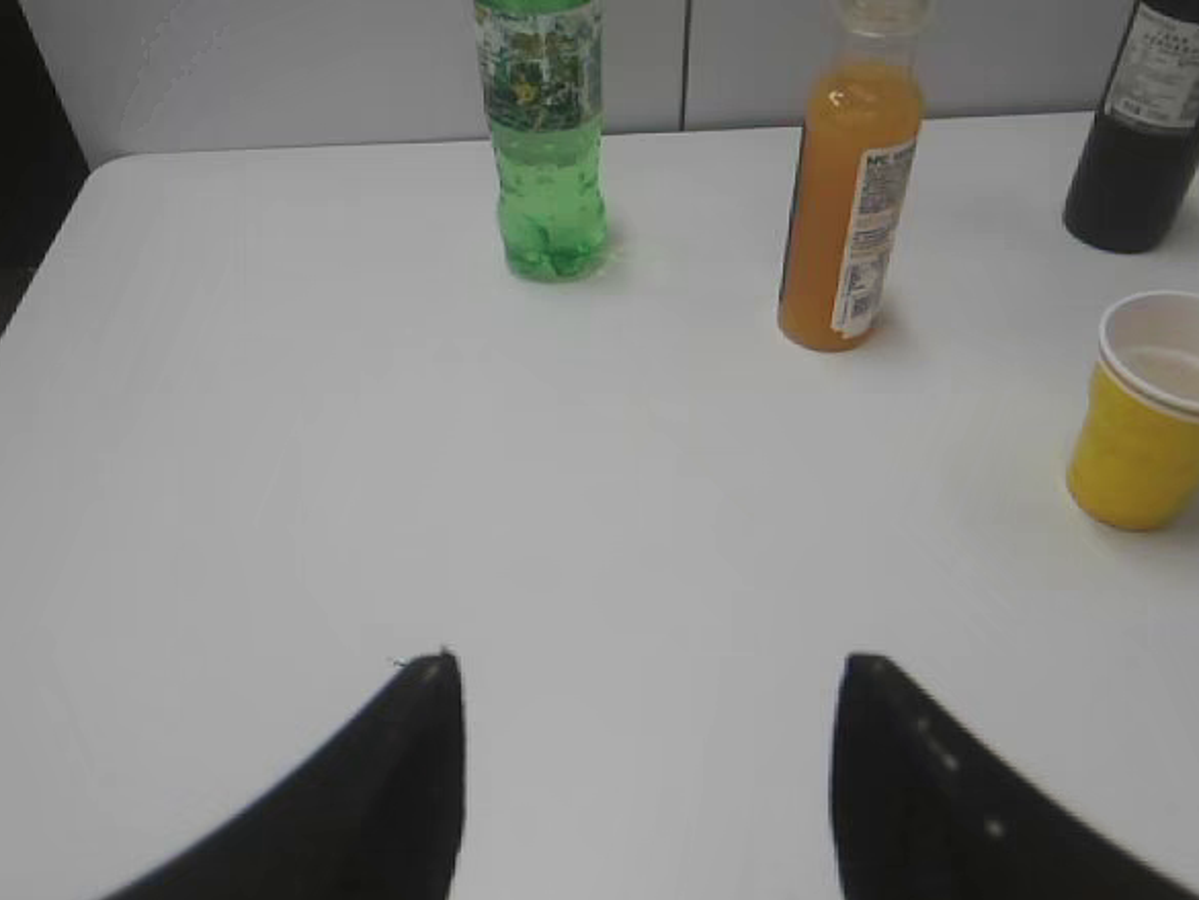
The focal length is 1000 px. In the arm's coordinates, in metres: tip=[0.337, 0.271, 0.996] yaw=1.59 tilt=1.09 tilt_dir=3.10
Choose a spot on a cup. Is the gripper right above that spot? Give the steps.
Cup: pixel (1185, 380)
Going straight down, the gripper lands: below the picture
Error right in the picture ≈ 0.240 m
Error up in the picture ≈ 0.245 m
Picture right, in the arm's axes = (cos(yaw), sin(yaw)) = (cos(1.59), sin(1.59)) = (-0.019, 1.000)
Picture up, in the arm's axes = (-sin(yaw), cos(yaw)) = (-1.000, -0.019)
Move = error right × picture right + error up × picture up = 0.240 × (-0.019, 1.000) + 0.245 × (-1.000, -0.019) = (-0.250, 0.235) m
New position = tip + move = (0.337, 0.271) + (-0.250, 0.235) = (0.087, 0.506) m
Distance to move = √((-0.250)² + 0.235²) = 0.343 m
Lined up (within 0.02 m)? 0.343 ≥ 0.02, so no
